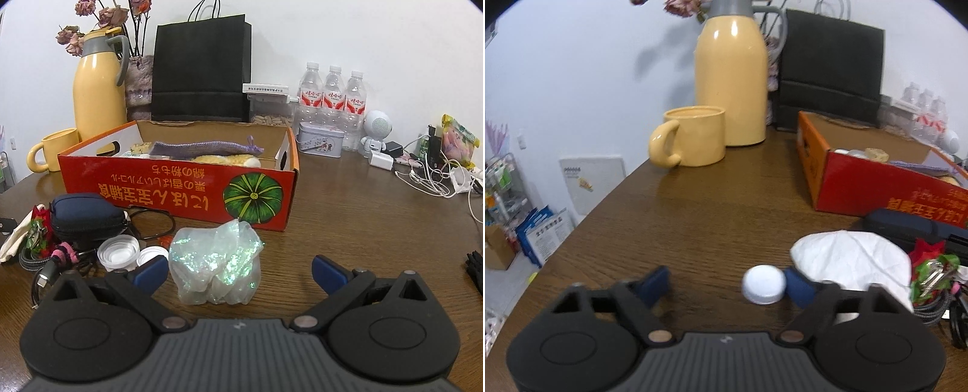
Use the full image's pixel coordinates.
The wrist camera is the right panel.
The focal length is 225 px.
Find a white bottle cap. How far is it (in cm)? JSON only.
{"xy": [764, 288], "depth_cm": 14.3}
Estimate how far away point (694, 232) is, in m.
0.21
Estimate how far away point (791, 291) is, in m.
0.13
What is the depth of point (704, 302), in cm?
15.0
